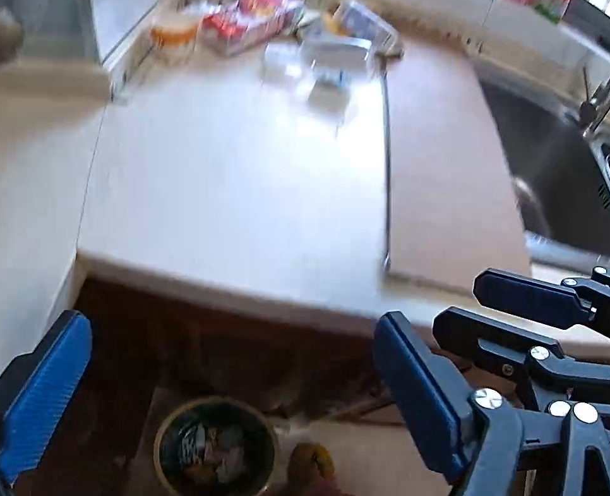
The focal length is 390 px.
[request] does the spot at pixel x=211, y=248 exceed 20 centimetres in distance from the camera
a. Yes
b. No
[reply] a
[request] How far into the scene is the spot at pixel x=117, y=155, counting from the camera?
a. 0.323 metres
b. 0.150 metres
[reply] a
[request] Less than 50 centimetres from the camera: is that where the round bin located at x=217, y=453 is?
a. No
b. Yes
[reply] a
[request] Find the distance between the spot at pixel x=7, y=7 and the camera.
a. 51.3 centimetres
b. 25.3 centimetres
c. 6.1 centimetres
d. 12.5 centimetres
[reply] b
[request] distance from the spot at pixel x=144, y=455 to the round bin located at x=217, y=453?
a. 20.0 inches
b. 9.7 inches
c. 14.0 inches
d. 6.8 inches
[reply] d
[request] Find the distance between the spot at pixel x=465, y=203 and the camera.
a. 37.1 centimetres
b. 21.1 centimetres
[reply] a
